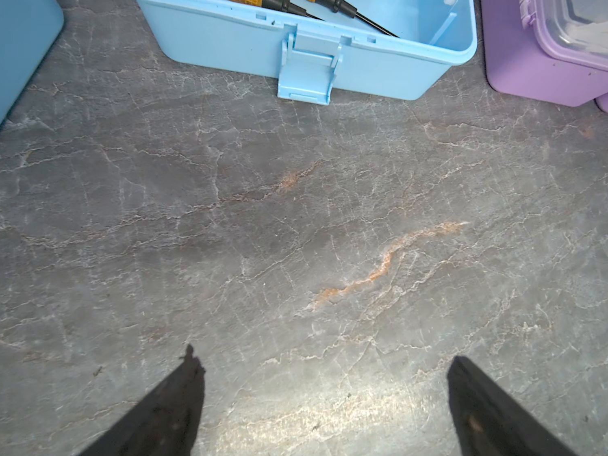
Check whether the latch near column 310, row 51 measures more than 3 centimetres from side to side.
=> yes
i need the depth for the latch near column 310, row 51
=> about 0.215 metres
